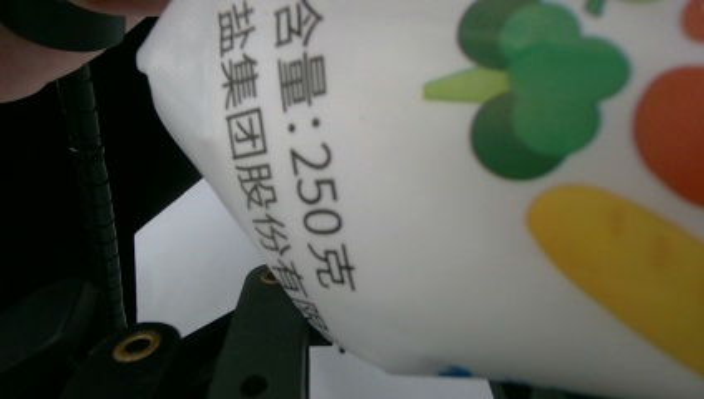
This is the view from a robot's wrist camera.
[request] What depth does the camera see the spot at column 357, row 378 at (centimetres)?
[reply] ~16.4 cm
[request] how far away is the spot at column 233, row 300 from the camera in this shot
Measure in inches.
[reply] ~9.4 in
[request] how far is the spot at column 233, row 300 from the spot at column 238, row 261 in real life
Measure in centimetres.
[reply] ~3.4 cm
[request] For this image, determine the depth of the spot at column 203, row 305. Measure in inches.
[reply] ~9.9 in
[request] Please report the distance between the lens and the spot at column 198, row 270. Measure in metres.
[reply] ~0.283 m
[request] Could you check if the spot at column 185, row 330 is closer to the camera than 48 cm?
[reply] Yep
